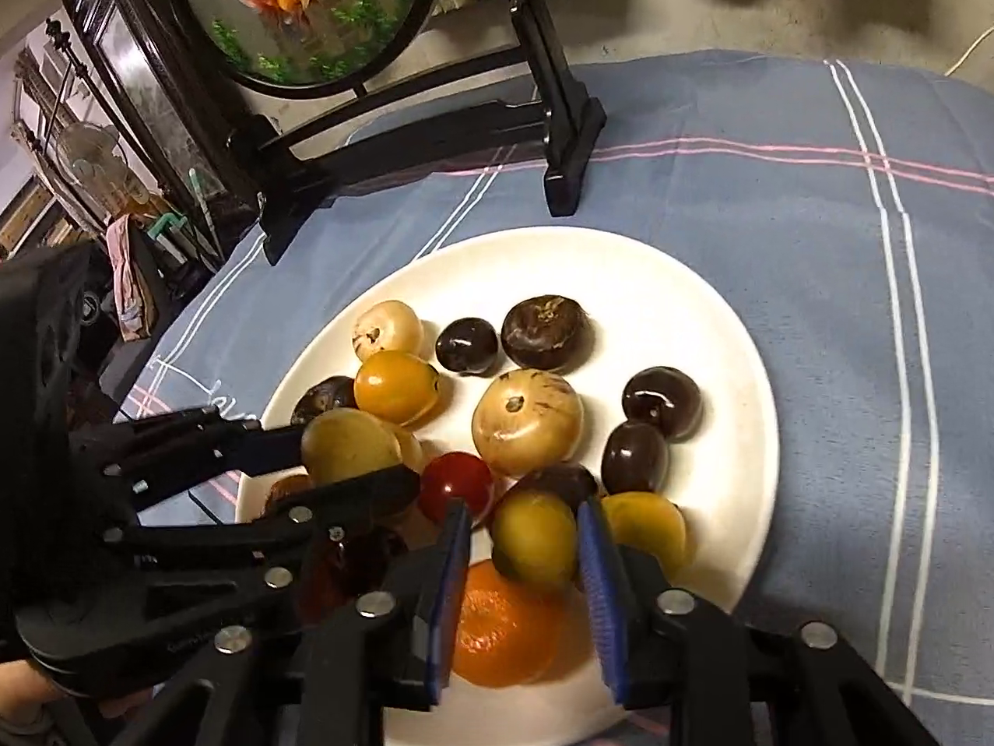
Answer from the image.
How wide does the dark purple fruit at [465, 349] measure? Answer: About 3.3cm.
The dark purple fruit at [465, 349] — depth? Answer: Roughly 23.2cm.
